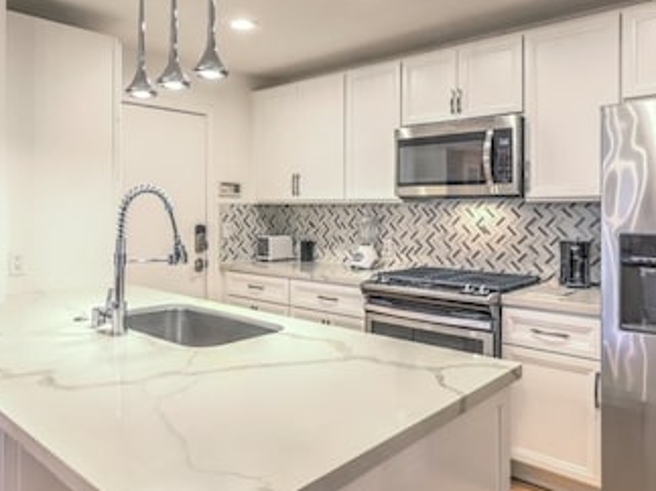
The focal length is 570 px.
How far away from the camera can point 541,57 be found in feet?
9.35

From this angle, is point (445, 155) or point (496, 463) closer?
point (496, 463)

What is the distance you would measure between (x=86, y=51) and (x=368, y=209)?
6.88 feet

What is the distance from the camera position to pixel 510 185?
2.92 m

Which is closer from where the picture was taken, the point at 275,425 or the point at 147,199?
the point at 275,425

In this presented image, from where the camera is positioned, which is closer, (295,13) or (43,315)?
(43,315)

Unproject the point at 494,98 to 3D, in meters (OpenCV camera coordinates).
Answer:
(0.88, -0.79, 3.03)

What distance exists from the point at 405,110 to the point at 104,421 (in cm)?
272

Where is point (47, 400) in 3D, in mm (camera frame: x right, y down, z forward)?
(-601, 329, 1202)

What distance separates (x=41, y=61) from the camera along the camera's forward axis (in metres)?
2.66

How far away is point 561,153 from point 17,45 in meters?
2.66

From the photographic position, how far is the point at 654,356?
7.26 feet

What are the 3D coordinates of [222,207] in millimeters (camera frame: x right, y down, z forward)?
(-801, -289, 4202)

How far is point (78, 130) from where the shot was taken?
2811mm

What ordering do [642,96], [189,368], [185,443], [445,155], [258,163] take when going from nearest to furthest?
[185,443], [189,368], [642,96], [445,155], [258,163]

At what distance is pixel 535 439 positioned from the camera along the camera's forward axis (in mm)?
2709

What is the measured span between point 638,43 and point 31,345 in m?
2.72

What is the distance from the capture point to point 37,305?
225 centimetres

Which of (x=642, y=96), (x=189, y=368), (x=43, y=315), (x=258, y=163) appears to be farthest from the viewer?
(x=258, y=163)

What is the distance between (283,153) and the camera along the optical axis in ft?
13.4

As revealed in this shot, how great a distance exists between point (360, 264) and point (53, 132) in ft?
6.70

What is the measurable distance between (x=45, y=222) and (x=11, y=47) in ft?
2.72

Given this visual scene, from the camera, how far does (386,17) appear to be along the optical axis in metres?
2.99
